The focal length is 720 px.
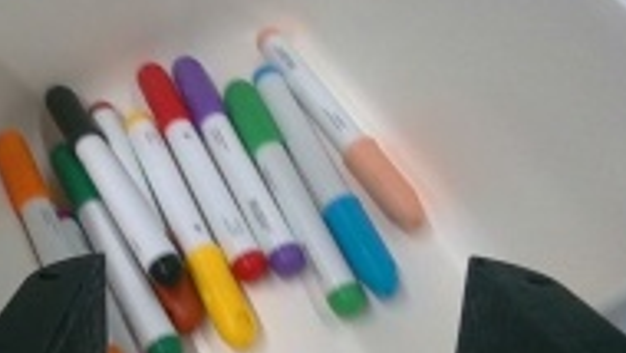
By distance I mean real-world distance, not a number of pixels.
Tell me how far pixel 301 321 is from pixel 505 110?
11.4 cm

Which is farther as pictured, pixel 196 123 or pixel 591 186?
pixel 196 123

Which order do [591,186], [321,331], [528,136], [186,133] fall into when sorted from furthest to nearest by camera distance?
[186,133], [321,331], [528,136], [591,186]

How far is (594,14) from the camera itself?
0.213 metres

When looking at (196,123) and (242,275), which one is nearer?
(242,275)

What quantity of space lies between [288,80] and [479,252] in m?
0.123

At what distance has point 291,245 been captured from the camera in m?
0.303

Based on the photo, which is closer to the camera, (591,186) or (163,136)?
(591,186)

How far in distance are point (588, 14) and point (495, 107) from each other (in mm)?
64

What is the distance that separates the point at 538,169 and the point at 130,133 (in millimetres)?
183

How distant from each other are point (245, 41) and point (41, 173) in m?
0.124

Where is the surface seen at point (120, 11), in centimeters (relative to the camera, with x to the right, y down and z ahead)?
(-9.3, -7.9, 34.4)

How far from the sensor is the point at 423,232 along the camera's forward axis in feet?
1.051

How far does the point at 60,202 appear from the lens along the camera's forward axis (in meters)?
0.323

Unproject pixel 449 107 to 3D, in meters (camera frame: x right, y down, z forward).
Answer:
(0.053, -0.027, 0.300)

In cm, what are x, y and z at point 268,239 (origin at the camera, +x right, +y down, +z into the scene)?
(-2.0, 2.7, 30.5)

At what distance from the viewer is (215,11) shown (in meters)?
0.369

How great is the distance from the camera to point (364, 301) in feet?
0.972

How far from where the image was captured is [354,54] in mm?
347

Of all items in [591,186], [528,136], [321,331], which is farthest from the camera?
[321,331]

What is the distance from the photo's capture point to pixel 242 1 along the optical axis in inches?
14.59

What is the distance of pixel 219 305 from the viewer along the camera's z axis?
287mm

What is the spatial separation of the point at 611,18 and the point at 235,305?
0.165 meters
